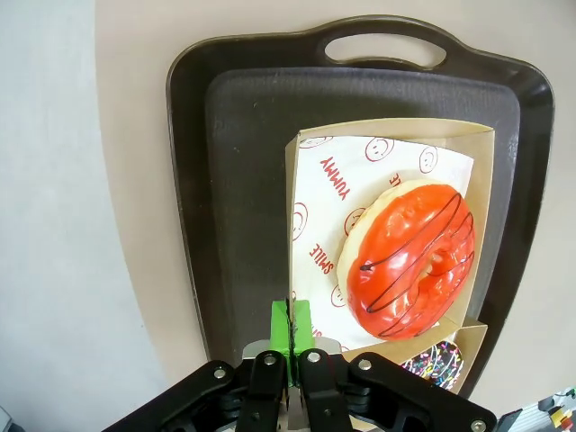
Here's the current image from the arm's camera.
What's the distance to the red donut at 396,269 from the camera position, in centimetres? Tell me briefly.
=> 15.1 centimeters, roughly.
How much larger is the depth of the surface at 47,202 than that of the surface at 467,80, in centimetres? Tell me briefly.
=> 92.1 centimeters behind.
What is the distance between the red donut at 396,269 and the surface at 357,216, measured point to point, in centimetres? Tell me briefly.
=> 3.2 centimeters or so.
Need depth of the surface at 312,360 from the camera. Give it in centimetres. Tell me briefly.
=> 9.9 centimeters, roughly.
